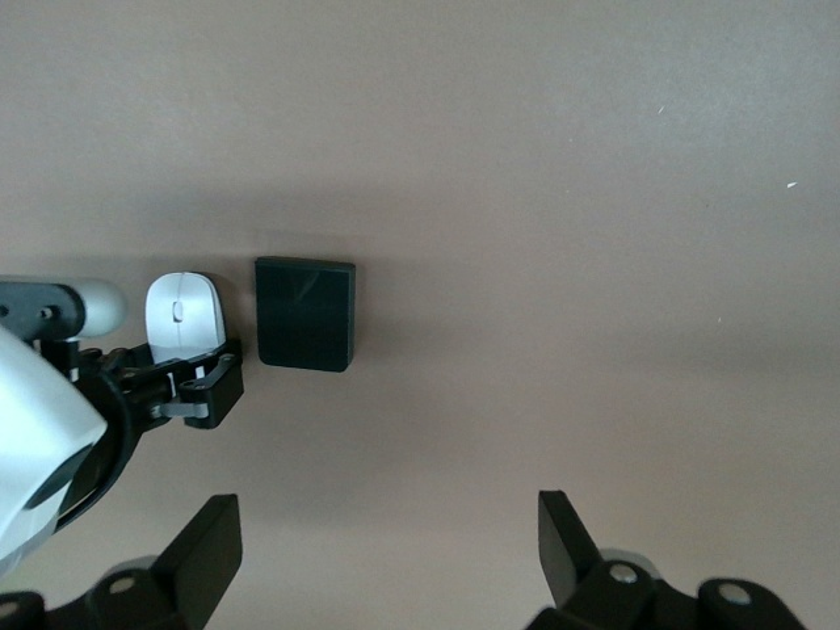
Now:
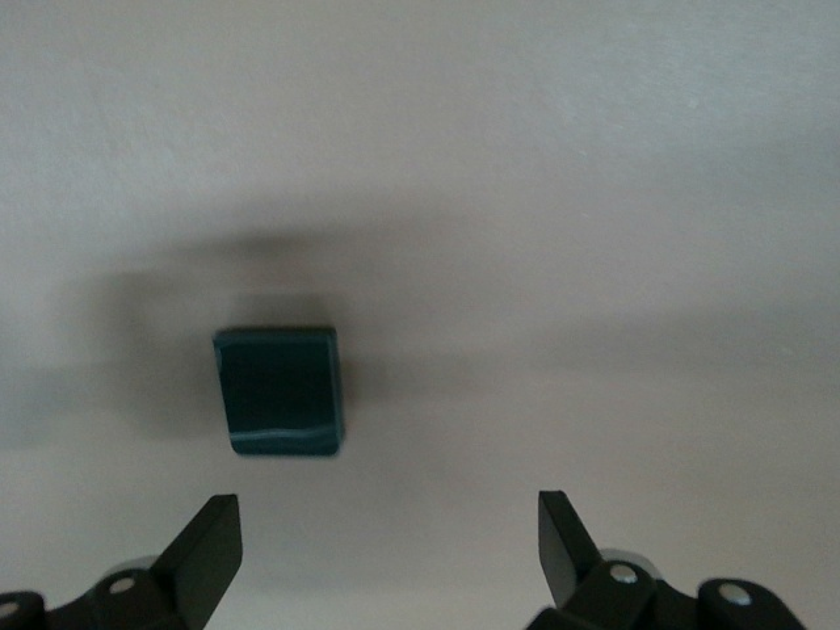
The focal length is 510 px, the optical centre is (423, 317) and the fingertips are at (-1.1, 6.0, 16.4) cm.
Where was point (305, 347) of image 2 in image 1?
[329, 274]
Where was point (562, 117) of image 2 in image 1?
[555, 109]
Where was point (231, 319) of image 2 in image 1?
[269, 248]
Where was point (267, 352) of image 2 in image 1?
[297, 276]
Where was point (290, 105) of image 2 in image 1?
[339, 77]
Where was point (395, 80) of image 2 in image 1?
[425, 65]
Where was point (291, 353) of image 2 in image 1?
[317, 280]
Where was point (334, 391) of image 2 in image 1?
[349, 318]
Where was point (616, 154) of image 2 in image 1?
[596, 144]
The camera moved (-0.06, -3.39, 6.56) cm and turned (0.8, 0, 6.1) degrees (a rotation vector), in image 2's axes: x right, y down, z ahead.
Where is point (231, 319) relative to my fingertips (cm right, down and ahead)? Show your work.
Same point in image 1: (269, 248)
Lens distortion: small
With the camera's turn undone = (269, 248) rotated by (-0.8, 0, -6.1) degrees = (263, 272)
Shift in y = 272 - 319 = -47 px
Pixels from centre = 272 - 317 = -45 px
Depth = (focal length * move down - pixels from centre * move ahead) / shift = (510 * (-3.39) - (-45) * 6.56) / (-47) = (-1728.9 - (-295.2)) / (-47) = -1433.7 / (-47) = 30.5 cm
Right of the camera = (x - centre x) * depth / focal length = (231 - 423) * 30.5 / 510 = -11.5 cm
Down from the camera = (y - centre y) * depth / focal length = (319 - 317) * 30.5 / 510 = 0.1 cm
Offset = (right, down, depth) - fingertips = (-11.5, 0.1, 30.5) - (-1.1, 6.0, 16.4) = (-10.4, -5.9, 14.1) cm
Is that point where the fingertips would close? no
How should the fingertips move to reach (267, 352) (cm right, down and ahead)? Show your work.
Same point in image 1: (297, 276)
Lens distortion: small
With the camera's turn undone = (297, 276) rotated by (-0.8, 0, -6.1) degrees = (294, 297)
Shift in y = 297 - 352 = -55 px
Pixels from centre = 297 - 317 = -20 px
Depth = (focal length * move down - pixels from centre * move ahead) / shift = (510 * (-3.39) - (-20) * 6.56) / (-55) = (-1728.9 - (-131.2)) / (-55) = -1597.7 / (-55) = 29.0 cm
Right of the camera = (x - centre x) * depth / focal length = (267 - 423) * 29.0 / 510 = -8.9 cm
Down from the camera = (y - centre y) * depth / focal length = (352 - 317) * 29.0 / 510 = 2.0 cm
Offset = (right, down, depth) - fingertips = (-8.9, 2.0, 29.0) - (-1.1, 6.0, 16.4) = (-7.8, -4.0, 12.6) cm
Is that point where the fingertips would close? no
